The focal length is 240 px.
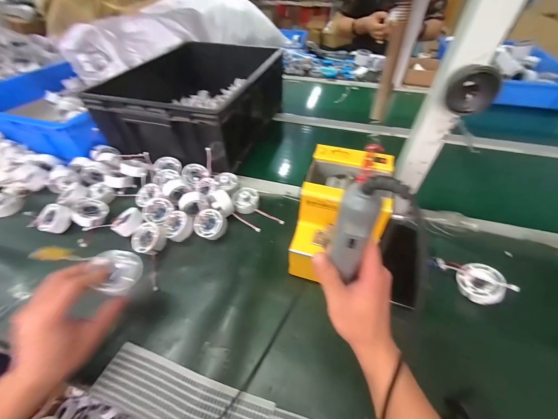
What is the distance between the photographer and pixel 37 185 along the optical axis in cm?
56.2

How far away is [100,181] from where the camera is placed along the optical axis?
0.563m

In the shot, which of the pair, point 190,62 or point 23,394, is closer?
point 23,394

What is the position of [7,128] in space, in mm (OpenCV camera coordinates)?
(-698, -208, 620)

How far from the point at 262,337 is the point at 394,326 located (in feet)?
0.775

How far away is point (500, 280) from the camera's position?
1.166ft

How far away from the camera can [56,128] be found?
52.4 centimetres

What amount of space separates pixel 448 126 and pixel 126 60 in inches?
36.43

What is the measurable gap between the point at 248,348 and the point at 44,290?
0.840 feet

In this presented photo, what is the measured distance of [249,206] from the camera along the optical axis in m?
0.505

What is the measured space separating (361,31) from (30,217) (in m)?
1.507

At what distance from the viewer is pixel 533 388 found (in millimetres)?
415

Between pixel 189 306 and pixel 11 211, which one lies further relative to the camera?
pixel 11 211

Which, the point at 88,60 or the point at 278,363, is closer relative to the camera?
the point at 278,363

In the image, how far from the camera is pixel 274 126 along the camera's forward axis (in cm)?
82.9

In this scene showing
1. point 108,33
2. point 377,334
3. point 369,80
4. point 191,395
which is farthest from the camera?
point 369,80

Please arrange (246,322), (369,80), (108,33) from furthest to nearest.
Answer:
1. (369,80)
2. (108,33)
3. (246,322)

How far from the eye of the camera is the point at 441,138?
1.179 ft

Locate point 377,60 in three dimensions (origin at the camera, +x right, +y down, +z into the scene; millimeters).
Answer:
(419, -630, 1029)

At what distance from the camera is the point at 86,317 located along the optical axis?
0.282m

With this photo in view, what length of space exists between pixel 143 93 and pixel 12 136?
352 mm

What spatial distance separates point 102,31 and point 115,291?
2.877ft

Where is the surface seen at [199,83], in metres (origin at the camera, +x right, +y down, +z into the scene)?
(-0.279, -0.441, 0.847)
